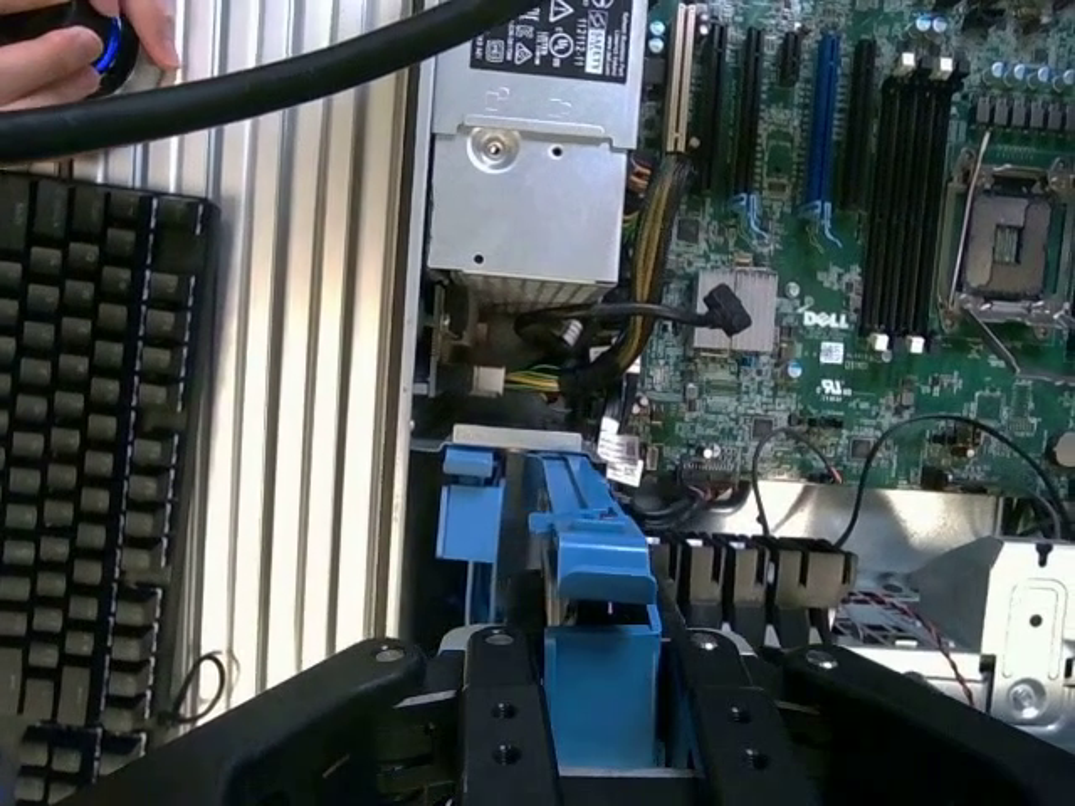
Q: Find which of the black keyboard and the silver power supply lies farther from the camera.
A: the black keyboard
